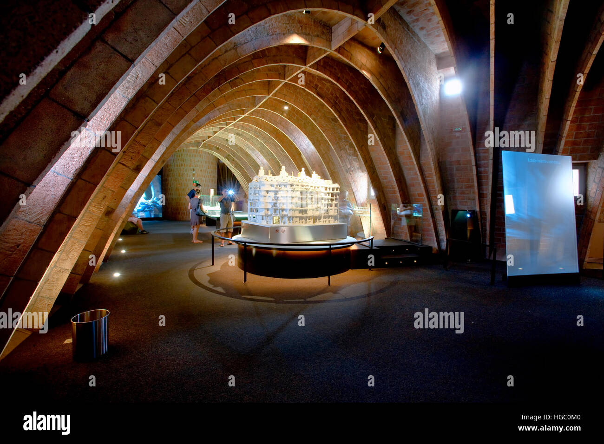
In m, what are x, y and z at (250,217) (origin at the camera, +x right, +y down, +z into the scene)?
(-1.64, -0.15, 9.48)

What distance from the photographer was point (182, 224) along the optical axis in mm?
22031

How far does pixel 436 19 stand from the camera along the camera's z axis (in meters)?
8.48

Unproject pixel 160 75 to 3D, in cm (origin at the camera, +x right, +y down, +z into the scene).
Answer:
(-260, -270, 552)

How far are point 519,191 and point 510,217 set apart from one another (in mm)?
666

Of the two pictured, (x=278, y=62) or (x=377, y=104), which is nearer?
(x=278, y=62)

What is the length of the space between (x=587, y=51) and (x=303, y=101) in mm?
9230

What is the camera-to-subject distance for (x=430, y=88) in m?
10.2

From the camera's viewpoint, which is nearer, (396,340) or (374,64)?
(396,340)

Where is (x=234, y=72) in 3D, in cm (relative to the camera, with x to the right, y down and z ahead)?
(-200, -444, 886)

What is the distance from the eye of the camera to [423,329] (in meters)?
4.82

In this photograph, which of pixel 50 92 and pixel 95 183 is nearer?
pixel 50 92

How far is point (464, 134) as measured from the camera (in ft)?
34.4

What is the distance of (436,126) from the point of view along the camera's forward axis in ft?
35.1

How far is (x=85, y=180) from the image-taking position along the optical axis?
395cm

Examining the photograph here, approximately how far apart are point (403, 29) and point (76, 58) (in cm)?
873

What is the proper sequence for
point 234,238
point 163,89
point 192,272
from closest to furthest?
point 163,89
point 192,272
point 234,238

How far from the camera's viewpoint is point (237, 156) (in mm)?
25656

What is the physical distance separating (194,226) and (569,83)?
1378 centimetres

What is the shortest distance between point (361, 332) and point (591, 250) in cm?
916

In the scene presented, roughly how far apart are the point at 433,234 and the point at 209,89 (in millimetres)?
9220

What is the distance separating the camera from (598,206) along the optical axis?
28.5ft

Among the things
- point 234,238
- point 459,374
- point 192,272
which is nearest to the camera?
point 459,374
